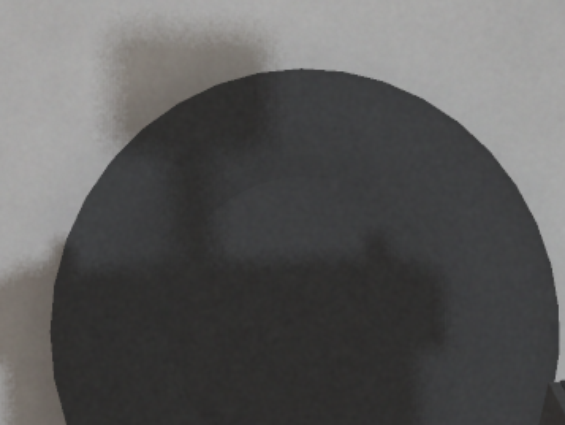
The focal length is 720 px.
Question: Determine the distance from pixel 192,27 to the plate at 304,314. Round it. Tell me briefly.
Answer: About 0.14m.

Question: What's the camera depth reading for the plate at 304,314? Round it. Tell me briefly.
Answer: Close to 0.32m.

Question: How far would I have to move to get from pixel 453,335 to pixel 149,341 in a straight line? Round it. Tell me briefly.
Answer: About 0.13m, straight-line.

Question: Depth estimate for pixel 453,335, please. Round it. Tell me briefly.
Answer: 0.32m, roughly.

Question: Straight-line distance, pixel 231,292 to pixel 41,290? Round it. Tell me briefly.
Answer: About 0.08m.

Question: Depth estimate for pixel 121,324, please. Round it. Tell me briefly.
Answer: 0.30m.

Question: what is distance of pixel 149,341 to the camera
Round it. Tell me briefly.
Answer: 0.31m, roughly.

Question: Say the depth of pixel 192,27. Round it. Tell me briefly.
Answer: Somewhere near 0.32m.

